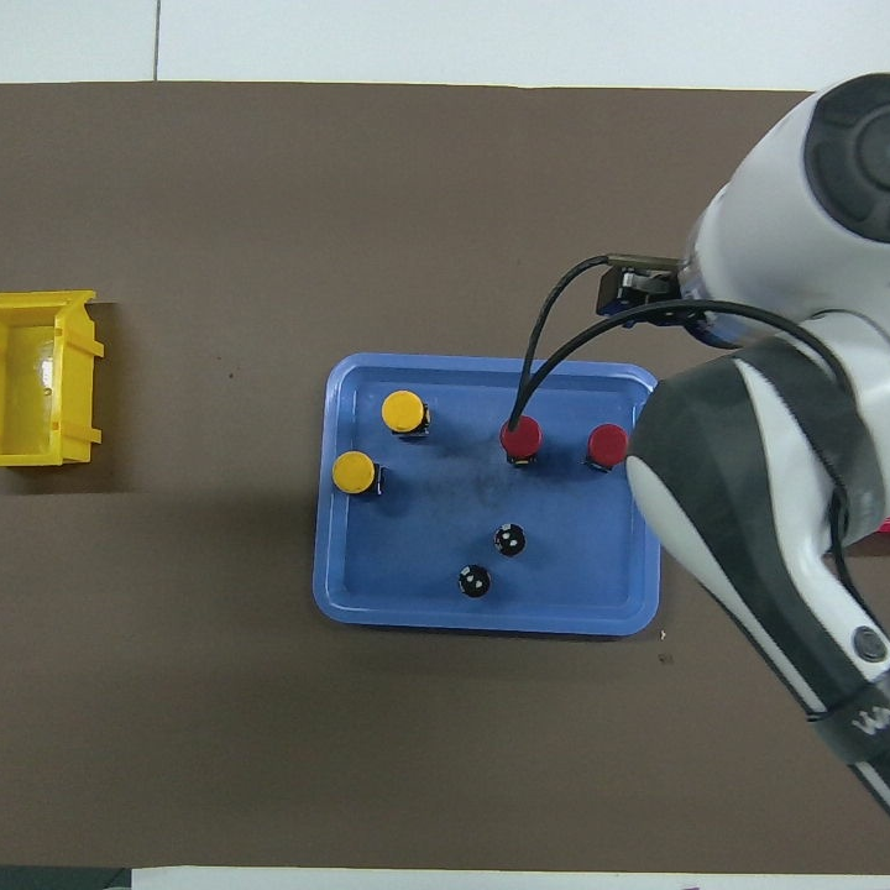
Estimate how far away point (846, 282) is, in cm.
33.9
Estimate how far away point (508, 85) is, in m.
0.900
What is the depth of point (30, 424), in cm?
85.2
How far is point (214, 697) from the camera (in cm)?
83.0
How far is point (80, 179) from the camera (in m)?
0.886
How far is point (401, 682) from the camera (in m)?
0.836
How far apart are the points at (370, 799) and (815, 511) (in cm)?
62.7
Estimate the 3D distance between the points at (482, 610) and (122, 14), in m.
0.742
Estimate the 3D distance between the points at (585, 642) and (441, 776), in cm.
18.9
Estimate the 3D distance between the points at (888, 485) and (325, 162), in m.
0.720
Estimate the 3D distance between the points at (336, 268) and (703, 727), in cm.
59.2
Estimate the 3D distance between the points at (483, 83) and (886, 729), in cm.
78.8
